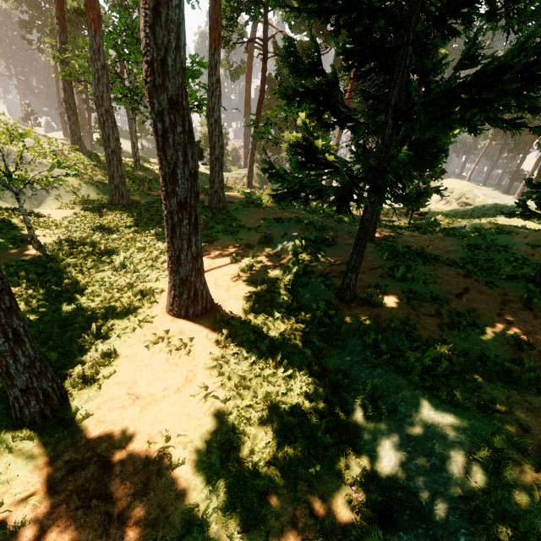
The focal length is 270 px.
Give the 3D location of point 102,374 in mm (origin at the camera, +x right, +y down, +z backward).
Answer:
(-3799, 2364, -6125)

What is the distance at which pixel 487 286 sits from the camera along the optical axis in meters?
9.73

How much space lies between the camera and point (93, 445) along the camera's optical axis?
189 inches

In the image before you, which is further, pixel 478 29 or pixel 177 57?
pixel 177 57

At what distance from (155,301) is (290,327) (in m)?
4.46

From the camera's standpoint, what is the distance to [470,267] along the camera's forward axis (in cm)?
1236

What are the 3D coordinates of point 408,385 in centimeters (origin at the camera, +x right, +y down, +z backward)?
(269, 224, -526)

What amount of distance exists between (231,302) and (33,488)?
225 inches

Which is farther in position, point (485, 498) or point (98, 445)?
point (98, 445)

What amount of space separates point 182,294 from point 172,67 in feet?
17.5

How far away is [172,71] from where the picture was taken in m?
5.53

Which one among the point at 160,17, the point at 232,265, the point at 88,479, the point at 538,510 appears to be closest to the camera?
the point at 538,510

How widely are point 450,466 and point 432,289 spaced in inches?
255

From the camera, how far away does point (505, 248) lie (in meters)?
13.5

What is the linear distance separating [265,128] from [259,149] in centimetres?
4072

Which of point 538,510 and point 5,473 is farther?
point 5,473

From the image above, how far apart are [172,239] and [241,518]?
581 cm

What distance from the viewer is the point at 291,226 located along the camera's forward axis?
47.6ft

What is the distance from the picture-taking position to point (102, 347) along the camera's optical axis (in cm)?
642

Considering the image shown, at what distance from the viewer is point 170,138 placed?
19.6ft

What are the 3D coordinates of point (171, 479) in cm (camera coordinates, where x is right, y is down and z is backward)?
(-156, 329, -426)

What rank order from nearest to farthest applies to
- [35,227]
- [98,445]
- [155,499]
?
1. [155,499]
2. [98,445]
3. [35,227]

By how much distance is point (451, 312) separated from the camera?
8.02 metres
